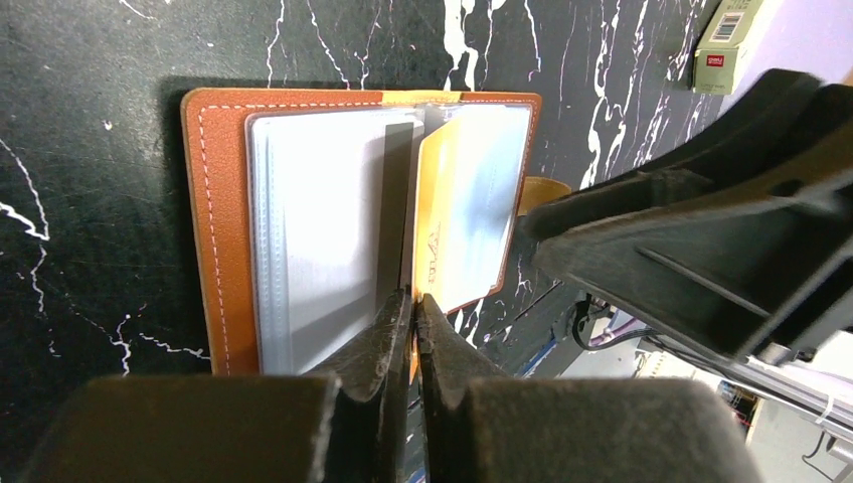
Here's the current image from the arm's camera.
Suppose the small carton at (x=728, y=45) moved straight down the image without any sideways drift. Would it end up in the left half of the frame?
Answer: No
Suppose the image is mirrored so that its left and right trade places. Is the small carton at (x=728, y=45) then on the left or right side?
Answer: Left
